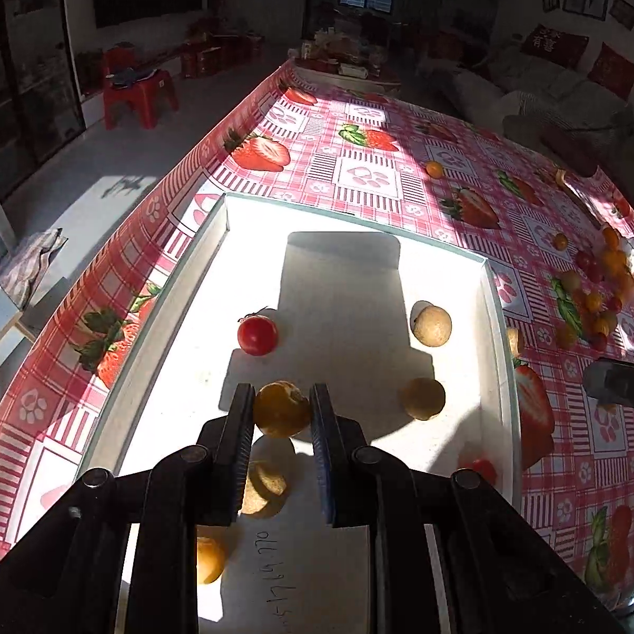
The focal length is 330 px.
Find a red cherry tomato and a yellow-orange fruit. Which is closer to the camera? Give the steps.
Red cherry tomato: pixel (257, 335), depth ≈ 17.5 cm
Yellow-orange fruit: pixel (280, 409), depth ≈ 11.1 cm
Depths: 11.1 < 17.5
Closer: yellow-orange fruit
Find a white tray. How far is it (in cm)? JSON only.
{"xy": [195, 265], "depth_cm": 20.4}
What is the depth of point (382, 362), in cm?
19.0
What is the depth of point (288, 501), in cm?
13.9
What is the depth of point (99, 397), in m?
0.16
